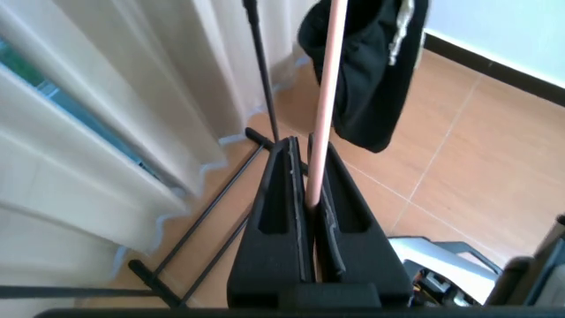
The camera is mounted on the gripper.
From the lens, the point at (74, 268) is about 963 millimetres away.
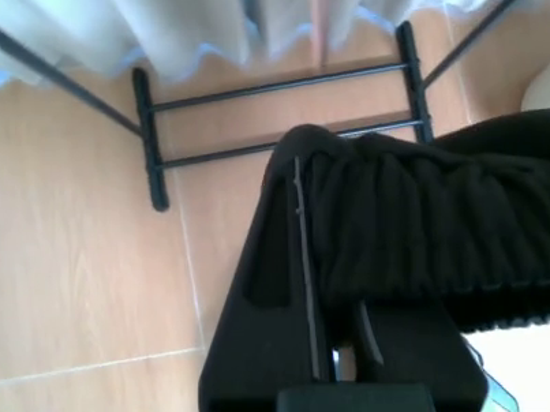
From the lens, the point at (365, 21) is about 1268 millimetres away.
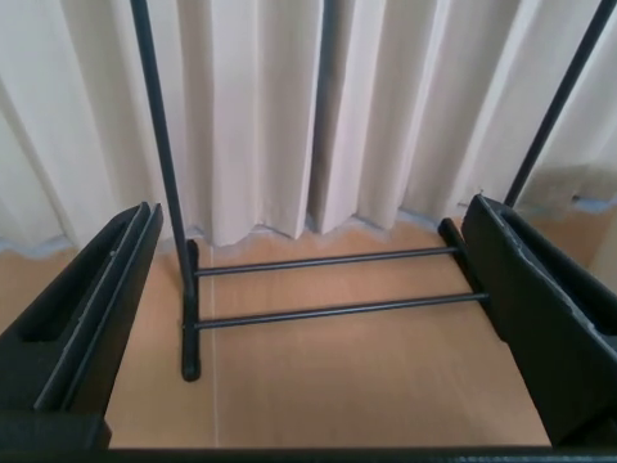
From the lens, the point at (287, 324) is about 1031 millimetres away.
